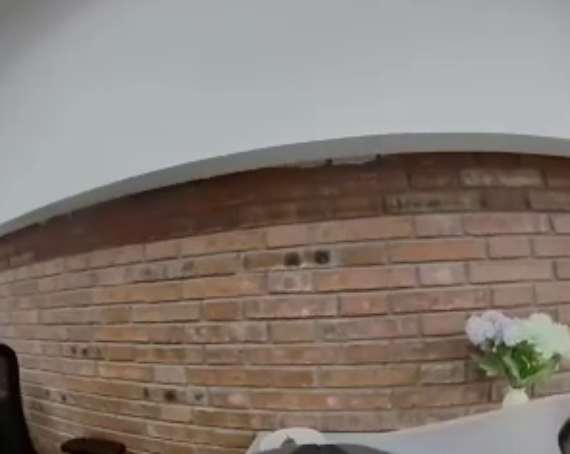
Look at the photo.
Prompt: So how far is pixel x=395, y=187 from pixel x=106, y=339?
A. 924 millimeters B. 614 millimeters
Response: A

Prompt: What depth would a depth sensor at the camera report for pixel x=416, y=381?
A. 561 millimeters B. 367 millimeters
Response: A

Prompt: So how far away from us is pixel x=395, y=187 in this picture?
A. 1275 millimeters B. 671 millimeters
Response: B

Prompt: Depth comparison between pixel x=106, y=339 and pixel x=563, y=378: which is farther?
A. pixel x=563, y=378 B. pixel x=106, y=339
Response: B

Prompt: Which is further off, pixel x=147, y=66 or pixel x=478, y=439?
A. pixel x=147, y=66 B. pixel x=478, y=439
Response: A

